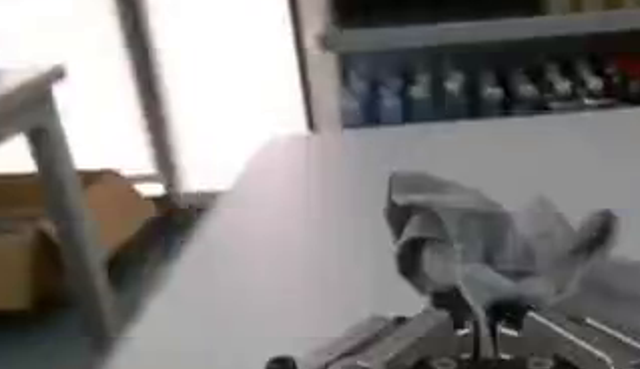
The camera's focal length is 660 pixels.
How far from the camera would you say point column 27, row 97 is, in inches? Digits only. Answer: 39.8
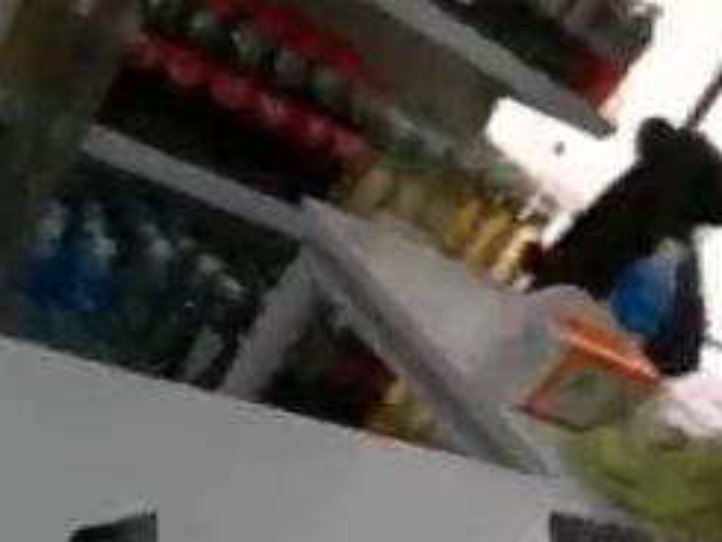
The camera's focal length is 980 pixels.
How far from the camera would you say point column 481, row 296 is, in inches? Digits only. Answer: 52.2
